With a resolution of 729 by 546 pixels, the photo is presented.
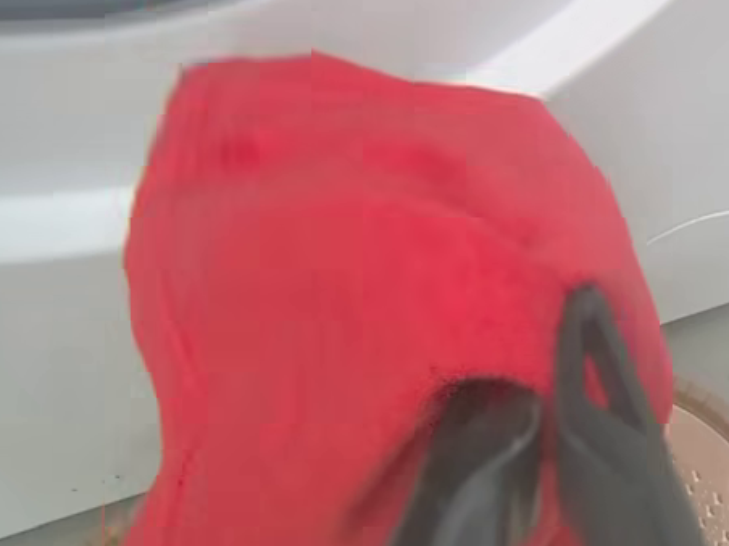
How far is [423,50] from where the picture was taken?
0.923 ft

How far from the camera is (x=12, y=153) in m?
0.291

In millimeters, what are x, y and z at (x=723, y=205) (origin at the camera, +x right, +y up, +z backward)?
(173, 33, -362)

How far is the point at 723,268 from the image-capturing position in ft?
1.351

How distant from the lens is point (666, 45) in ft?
0.884

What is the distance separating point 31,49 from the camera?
0.857ft

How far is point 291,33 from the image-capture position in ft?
0.884

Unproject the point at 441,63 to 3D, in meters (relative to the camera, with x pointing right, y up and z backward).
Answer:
(0.027, 0.075, -0.285)

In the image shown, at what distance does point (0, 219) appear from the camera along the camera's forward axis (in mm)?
303

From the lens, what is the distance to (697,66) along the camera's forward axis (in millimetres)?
280

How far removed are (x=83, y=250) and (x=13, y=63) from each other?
0.070 m

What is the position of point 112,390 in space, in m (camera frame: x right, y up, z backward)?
(-0.107, -0.051, -0.384)

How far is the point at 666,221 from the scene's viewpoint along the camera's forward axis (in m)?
0.361
